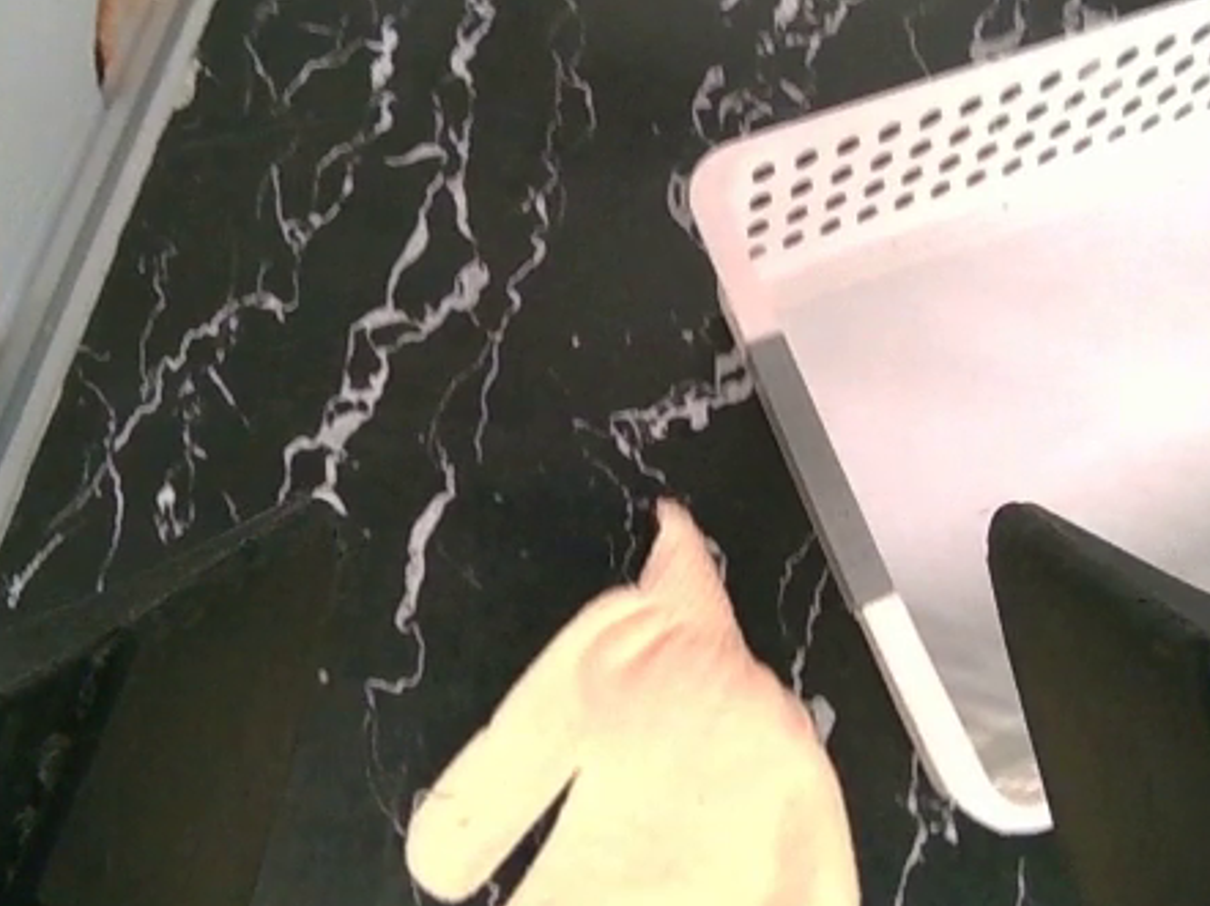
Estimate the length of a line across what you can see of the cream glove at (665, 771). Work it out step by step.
Actual span ≈ 12.0 cm
Opposite edges: (444, 771), (833, 771)
Apparent span = 833 − 444 = 389 px
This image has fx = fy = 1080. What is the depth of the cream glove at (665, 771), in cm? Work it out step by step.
Distance from the camera = focal length × actual span ÷ apparent span = 1080 × 12.0 ÷ 389 = 33.3 cm
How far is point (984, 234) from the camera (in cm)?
41.2
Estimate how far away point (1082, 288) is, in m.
0.40
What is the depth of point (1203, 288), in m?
0.40
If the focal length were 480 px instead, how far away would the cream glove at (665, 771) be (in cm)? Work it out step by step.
Distance from the camera = focal length × actual span ÷ apparent span = 480 × 12.0 ÷ 389 = 14.8 cm
